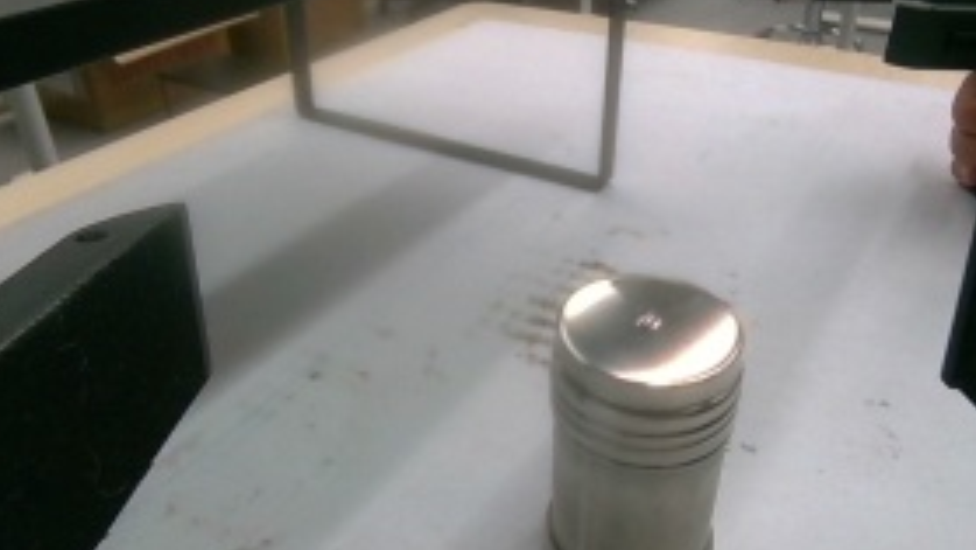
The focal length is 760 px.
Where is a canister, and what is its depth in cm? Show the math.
Position in the image: (641, 443)
Opposite edges: (556, 446), (727, 450)
Apparent size = sqrt((727 - 556)^2 + (450 - 446)^2) = 171 px
Actual size ≈ 3.7 cm
Depth = focal length * actual size / apparent size = 760 * 3.7 / 171 = 16.4 cm
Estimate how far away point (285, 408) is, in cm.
25.5
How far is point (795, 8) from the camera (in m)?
2.93
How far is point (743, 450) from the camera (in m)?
0.23
